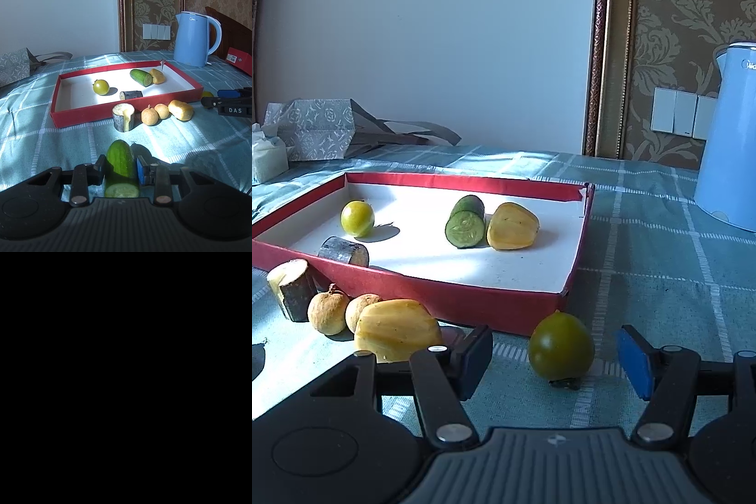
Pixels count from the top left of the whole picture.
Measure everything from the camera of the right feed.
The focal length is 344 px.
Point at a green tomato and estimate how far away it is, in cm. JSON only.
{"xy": [560, 351], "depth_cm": 16.4}
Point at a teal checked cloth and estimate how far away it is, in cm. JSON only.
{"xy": [718, 294], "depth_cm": 25.4}
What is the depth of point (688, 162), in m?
0.659
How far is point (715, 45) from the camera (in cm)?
53.7
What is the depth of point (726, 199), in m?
0.385
